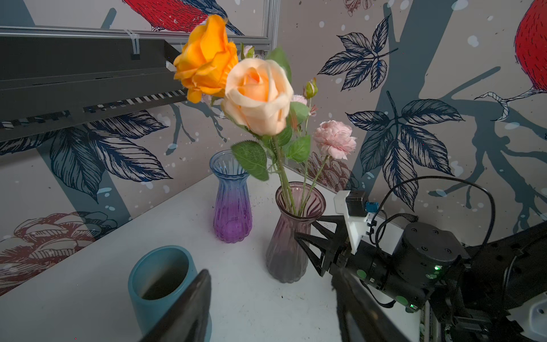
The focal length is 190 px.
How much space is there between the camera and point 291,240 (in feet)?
1.255

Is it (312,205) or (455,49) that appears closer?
(312,205)

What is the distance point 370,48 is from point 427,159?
335 mm

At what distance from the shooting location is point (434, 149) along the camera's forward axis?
53.3 centimetres

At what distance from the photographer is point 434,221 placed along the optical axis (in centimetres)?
61.6

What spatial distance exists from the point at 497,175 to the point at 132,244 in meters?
0.935

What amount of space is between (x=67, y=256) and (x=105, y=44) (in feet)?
1.529

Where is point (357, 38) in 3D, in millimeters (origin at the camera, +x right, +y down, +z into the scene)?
(238, -335, 538)

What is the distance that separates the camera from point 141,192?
1.834ft

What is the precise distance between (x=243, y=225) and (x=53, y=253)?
0.432 meters

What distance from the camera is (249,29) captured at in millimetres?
640

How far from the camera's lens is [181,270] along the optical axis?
27.2cm

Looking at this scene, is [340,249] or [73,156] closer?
[340,249]

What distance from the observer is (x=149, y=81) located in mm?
320

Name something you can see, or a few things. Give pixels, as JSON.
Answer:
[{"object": "smoky pink vase", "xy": [285, 246]}]

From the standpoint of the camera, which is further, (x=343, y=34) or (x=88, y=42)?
(x=343, y=34)

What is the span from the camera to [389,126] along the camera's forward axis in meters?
0.578

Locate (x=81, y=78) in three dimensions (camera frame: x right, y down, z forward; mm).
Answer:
(-337, -146, 339)
